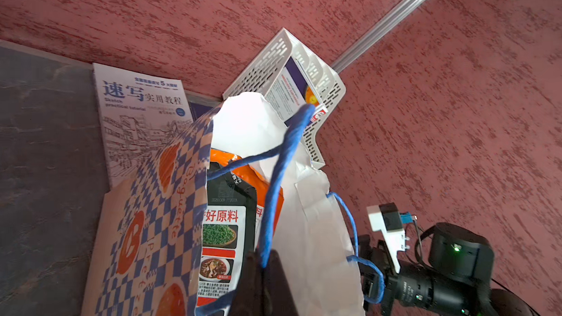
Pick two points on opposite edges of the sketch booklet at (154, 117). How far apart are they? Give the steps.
Physical size ~ 19.3 cm
Edge pixels: (101, 125), (190, 112)
Size in the image = sqrt((190 - 101)**2 + (125 - 112)**2) = 90 px
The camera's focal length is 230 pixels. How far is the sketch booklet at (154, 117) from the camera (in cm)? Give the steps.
Depth = focal length * physical size / size in the image = 230 * 19.3 / 90 = 49.3 cm
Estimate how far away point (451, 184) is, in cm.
63.7
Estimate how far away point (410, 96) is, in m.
0.72
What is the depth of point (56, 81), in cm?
40.7
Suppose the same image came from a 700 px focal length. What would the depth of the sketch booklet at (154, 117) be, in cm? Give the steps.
Depth = focal length * physical size / size in the image = 700 * 19.3 / 90 = 150.1 cm
